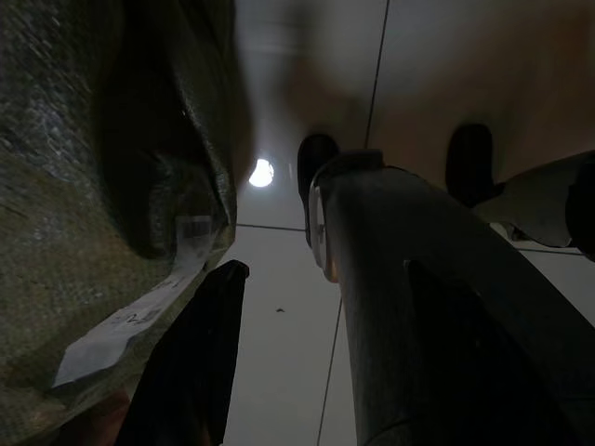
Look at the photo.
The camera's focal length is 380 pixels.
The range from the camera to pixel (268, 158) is 58cm.
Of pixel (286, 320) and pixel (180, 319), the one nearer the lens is pixel (180, 319).
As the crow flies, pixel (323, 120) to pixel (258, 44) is 14cm.
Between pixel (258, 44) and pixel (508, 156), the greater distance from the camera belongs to pixel (508, 156).
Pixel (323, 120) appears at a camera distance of 57cm.
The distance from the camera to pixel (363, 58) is 54cm.
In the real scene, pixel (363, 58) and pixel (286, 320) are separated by 47cm, point to point.
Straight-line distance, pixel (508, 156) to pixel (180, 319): 66cm.
